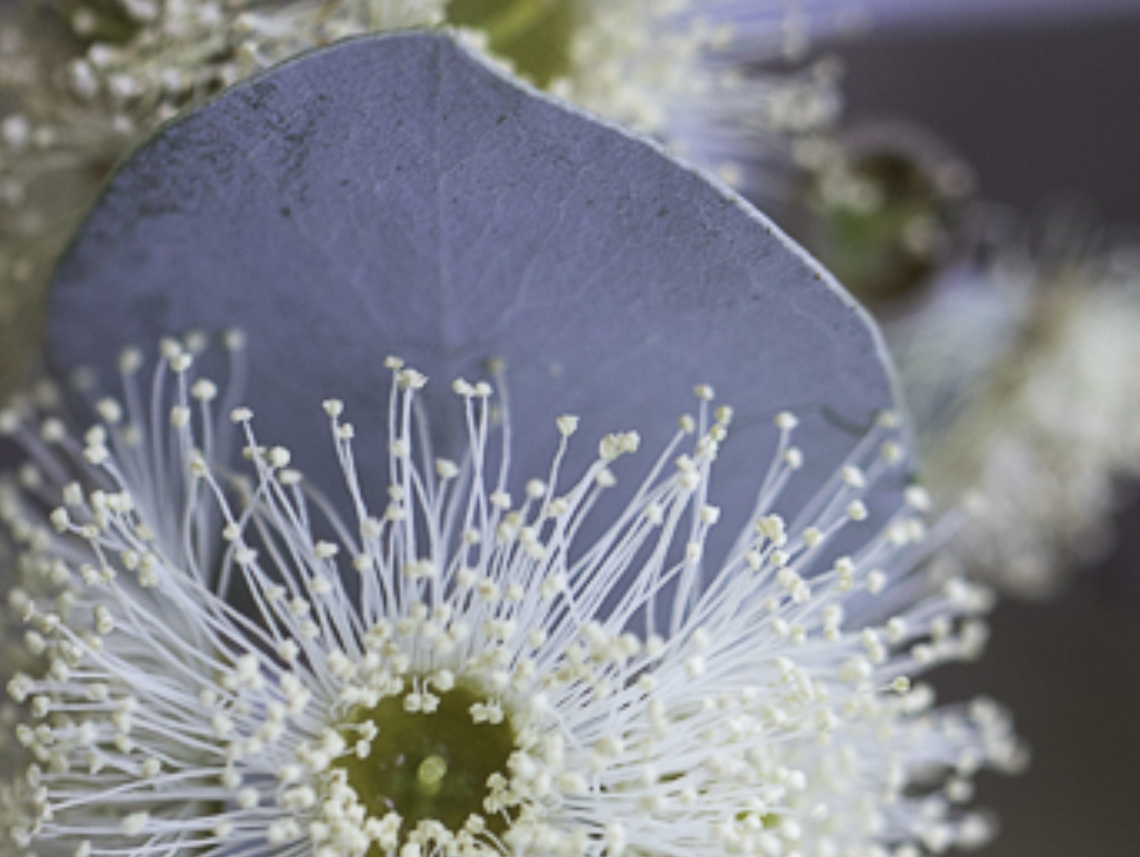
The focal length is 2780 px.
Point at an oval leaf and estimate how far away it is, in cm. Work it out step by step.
Position in the image: (465, 268)
Opposite edges: (105, 201), (878, 341)
Size in pixels = √((878 − 105)² + (341 − 201)²) = 786 px
Physical size ≈ 2.1 cm
Depth = focal length × physical size / size in pixels = 2780 × 2.1 / 786 = 7.4 cm
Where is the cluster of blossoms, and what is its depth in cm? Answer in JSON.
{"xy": [445, 798], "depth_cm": 7.7}
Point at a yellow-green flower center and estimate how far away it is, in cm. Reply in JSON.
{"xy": [431, 758], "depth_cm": 7.8}
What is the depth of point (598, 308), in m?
0.075
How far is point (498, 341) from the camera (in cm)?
7.7
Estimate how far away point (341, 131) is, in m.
0.072
